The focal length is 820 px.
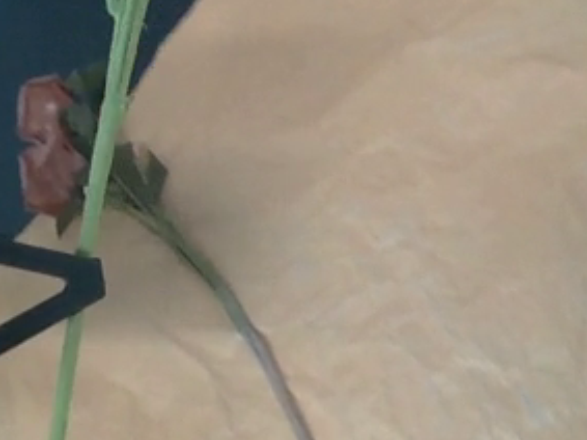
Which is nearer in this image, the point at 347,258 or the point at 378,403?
the point at 378,403

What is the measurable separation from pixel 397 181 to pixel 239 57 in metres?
0.164

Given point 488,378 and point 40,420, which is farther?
point 40,420

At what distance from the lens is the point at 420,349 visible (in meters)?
0.340

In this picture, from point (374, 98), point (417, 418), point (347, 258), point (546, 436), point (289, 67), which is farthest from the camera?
point (289, 67)

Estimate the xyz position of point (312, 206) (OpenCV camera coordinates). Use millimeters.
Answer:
(9, -7, 411)

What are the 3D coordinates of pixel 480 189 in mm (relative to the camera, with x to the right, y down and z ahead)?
(83, -13, 365)

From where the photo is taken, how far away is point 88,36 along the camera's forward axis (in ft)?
2.056

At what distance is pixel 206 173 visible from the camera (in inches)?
18.38

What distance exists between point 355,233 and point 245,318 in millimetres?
67

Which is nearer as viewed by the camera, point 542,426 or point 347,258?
point 542,426

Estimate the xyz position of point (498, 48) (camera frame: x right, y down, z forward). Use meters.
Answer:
(0.099, -0.083, 0.397)

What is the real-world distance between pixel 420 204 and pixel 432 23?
0.362ft

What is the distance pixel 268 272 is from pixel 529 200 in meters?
0.131

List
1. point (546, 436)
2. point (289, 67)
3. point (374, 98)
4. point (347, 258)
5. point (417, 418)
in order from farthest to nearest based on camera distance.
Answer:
point (289, 67) > point (374, 98) > point (347, 258) > point (417, 418) > point (546, 436)

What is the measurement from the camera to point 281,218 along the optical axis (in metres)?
0.418

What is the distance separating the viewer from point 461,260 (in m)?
0.351

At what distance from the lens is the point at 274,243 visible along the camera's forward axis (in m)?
0.412

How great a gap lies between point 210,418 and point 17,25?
1.524 ft

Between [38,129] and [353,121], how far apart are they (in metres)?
0.231

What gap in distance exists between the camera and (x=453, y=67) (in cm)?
40.7

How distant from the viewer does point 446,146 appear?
0.387 metres

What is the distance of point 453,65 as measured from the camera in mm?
408
